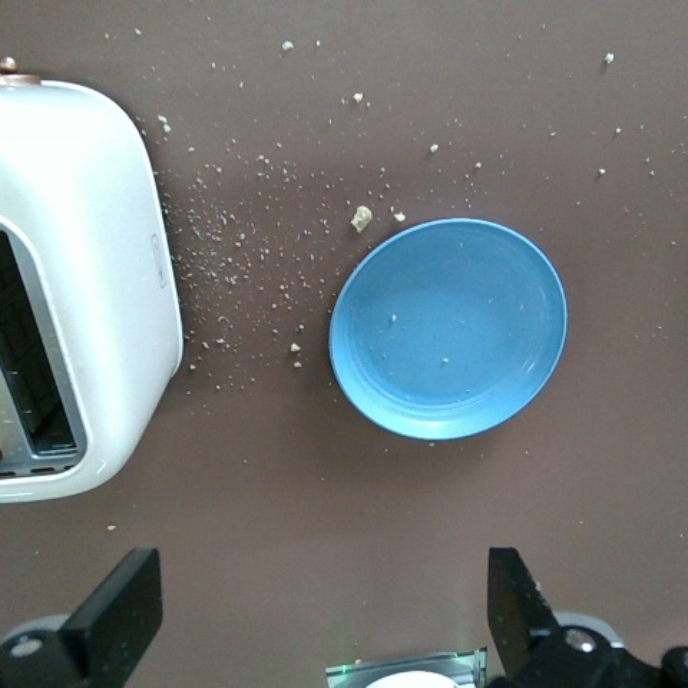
1. pos of the toaster relative to cam, x right, y up, z backward, in m
(-0.153, 0.063, -0.254)
